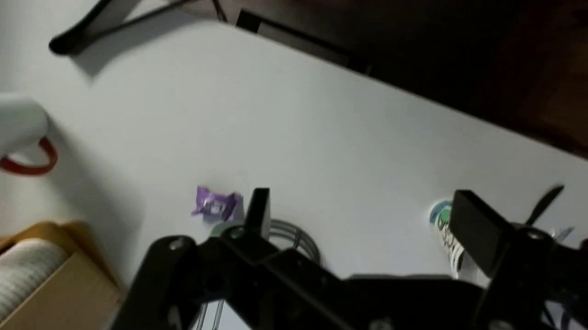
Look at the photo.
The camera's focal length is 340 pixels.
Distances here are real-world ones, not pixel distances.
### What is the Euclidean distance between the spot at (200, 155) and the spot at (349, 273)? Round it.
12 inches.

### which of the spot at (539, 81) and the spot at (128, 244) does the camera see from farther away
The spot at (539, 81).

### Quick one: depth of the spot at (26, 243)? Round it.
18 inches.

### From this vantage point, how far off is the spot at (21, 96)? Round it.
17 inches.

